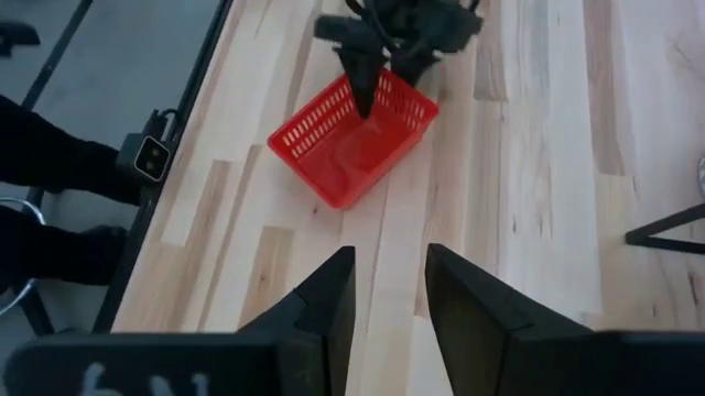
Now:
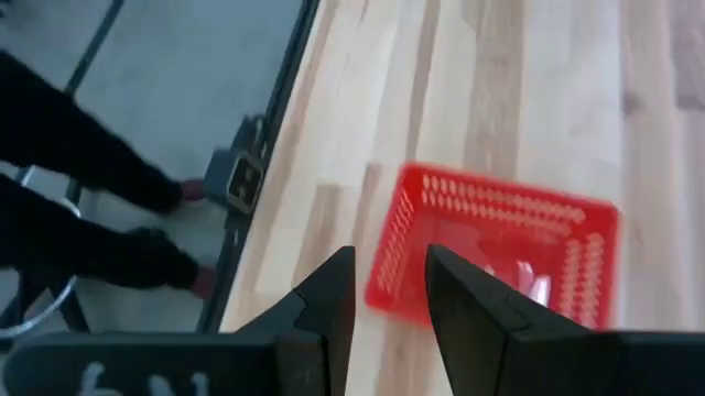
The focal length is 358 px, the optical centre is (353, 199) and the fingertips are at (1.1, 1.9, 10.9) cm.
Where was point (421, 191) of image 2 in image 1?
[291, 151]
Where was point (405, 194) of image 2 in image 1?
[279, 154]
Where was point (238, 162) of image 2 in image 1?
[145, 141]
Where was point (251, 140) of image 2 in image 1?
[161, 127]
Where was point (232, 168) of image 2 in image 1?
[141, 146]
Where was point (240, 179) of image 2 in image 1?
[148, 155]
